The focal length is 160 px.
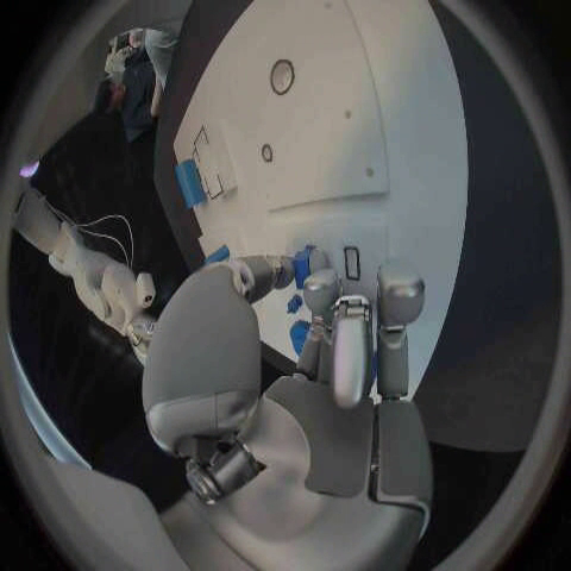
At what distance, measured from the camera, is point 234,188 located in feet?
0.552

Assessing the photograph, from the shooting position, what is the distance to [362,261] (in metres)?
0.111

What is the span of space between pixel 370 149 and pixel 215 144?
15.1cm

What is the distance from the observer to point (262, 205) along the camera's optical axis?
15.4 cm

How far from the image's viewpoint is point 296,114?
87 mm

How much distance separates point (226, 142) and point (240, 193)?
0.163 ft

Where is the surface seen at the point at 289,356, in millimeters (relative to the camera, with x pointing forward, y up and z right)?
(301, -110, 1)

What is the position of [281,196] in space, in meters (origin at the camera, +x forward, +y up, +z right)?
(0.129, 0.061, -0.007)

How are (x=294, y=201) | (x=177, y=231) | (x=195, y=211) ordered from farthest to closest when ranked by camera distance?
(x=177, y=231), (x=195, y=211), (x=294, y=201)

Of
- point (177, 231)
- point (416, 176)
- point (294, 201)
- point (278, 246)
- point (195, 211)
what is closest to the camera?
point (416, 176)

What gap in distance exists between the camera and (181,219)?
1.189ft

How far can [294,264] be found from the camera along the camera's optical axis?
0.428 ft

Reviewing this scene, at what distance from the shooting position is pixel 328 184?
0.328 ft

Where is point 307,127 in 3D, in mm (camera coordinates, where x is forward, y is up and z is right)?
(88, 85, 13)

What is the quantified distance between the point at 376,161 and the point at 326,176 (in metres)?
0.035

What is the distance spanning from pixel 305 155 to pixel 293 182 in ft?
0.069

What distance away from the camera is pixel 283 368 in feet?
1.218

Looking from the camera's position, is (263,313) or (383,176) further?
(263,313)

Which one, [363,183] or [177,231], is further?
[177,231]

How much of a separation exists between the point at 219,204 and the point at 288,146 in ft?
0.466

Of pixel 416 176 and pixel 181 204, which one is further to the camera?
pixel 181 204

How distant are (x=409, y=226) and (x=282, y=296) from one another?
0.523ft

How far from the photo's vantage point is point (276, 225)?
15.5 cm
